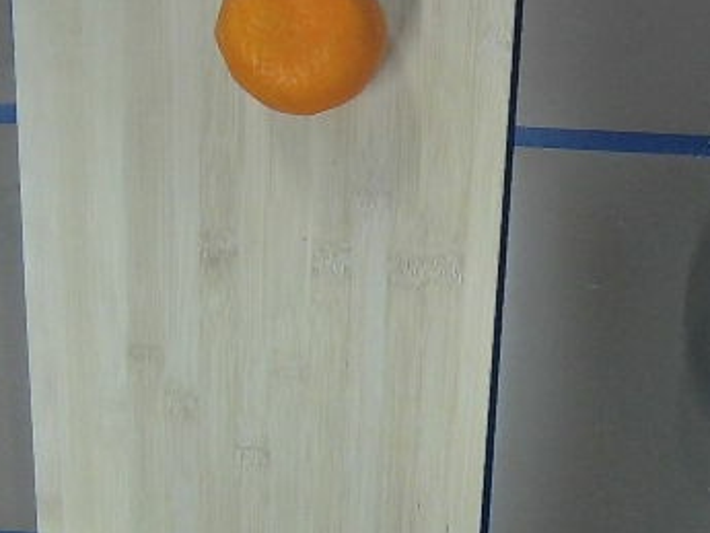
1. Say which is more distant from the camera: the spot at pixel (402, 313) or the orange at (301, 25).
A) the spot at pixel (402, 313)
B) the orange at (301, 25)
A
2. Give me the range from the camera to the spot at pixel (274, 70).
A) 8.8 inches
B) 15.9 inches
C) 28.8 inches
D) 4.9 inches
B
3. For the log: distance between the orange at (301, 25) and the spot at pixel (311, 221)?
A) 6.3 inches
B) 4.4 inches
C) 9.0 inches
B
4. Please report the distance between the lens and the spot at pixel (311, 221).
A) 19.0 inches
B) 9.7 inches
A
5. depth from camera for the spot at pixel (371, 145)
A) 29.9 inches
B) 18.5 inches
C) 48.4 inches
B
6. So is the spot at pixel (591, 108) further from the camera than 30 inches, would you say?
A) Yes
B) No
B
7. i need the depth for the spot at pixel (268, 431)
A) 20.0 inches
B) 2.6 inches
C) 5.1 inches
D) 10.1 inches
A
